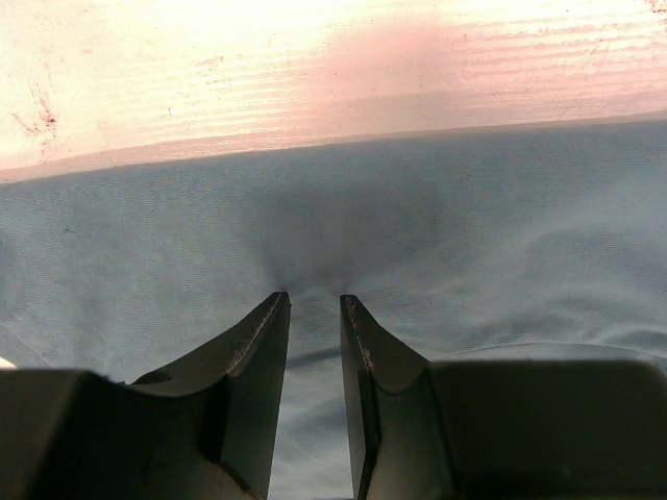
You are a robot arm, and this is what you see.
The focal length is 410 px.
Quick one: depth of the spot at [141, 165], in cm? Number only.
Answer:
14.1
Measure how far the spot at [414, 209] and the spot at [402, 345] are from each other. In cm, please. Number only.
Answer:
6.6
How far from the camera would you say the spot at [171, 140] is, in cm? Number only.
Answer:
13.6
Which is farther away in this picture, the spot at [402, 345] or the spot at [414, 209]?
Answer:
spot at [414, 209]
